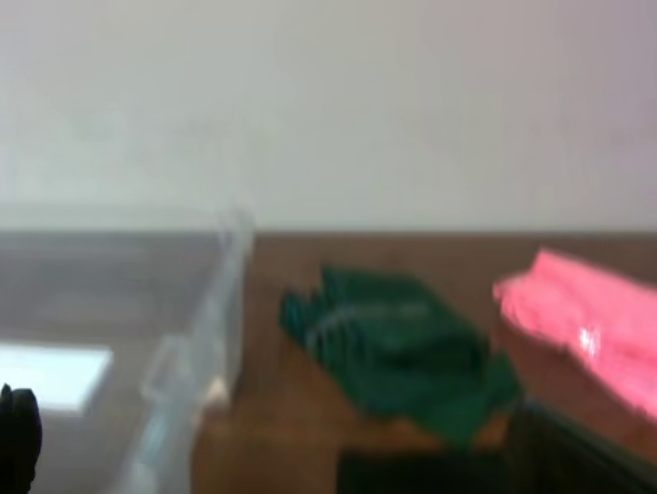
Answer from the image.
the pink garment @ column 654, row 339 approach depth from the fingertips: 246 mm.
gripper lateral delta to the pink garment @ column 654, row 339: Right by 308 mm.
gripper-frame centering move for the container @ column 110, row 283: Left by 147 mm / down by 123 mm.
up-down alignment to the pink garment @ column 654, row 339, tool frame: Down by 145 mm.
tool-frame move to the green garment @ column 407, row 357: Right by 103 mm / down by 149 mm / forward by 229 mm.
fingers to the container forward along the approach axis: 300 mm.
